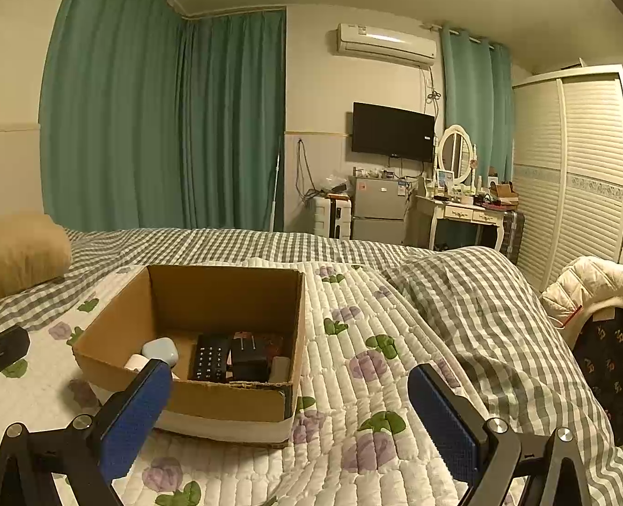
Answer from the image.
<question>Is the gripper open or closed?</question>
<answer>Open</answer>
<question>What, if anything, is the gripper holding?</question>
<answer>Nothing</answer>
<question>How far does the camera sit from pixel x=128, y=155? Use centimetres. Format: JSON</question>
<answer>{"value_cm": 142.2}</answer>
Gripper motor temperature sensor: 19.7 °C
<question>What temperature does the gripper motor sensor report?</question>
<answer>19.7 °C</answer>
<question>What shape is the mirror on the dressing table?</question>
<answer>Oval</answer>
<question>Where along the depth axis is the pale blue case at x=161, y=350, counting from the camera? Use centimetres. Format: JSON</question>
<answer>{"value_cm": 31.4}</answer>
